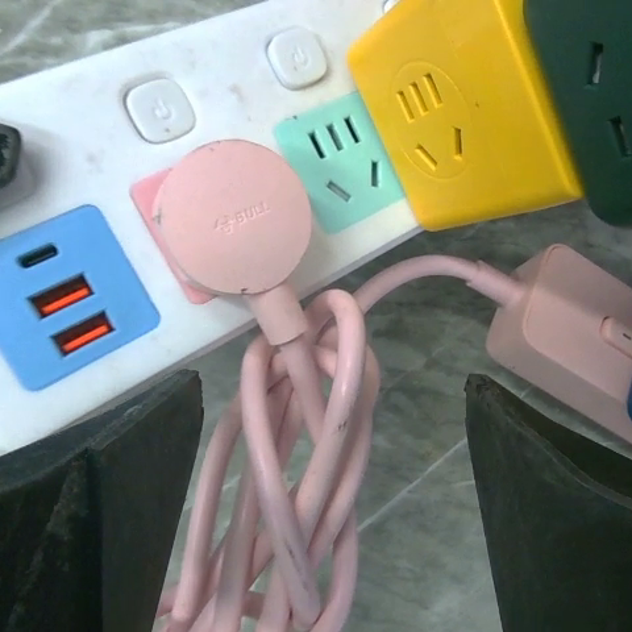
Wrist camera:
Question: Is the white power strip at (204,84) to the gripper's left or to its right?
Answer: Left.

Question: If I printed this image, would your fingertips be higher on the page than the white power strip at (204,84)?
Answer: No.

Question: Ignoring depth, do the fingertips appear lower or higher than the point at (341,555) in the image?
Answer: Higher.

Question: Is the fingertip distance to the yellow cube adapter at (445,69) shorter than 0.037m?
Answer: No.

